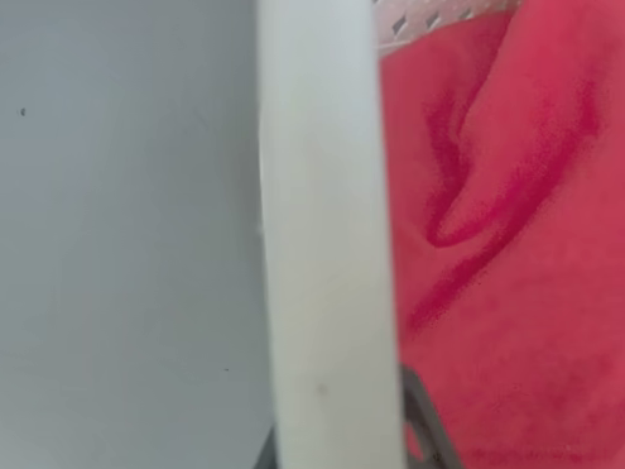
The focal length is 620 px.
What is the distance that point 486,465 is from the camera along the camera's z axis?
0.159m

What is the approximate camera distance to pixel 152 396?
20.7 centimetres

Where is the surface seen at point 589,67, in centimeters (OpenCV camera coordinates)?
(7.1, -4.3, 15.7)

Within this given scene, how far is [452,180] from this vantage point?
169mm

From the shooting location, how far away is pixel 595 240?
0.493 ft

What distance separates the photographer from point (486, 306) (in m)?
0.156

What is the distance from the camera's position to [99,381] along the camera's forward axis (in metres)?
0.208

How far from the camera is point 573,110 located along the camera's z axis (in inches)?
6.21

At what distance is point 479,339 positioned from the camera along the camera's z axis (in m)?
0.156

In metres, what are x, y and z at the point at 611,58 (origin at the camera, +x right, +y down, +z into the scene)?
(0.075, -0.044, 0.153)

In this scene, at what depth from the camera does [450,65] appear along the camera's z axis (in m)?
0.175

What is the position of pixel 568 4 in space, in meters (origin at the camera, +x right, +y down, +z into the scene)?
(0.064, -0.058, 0.156)
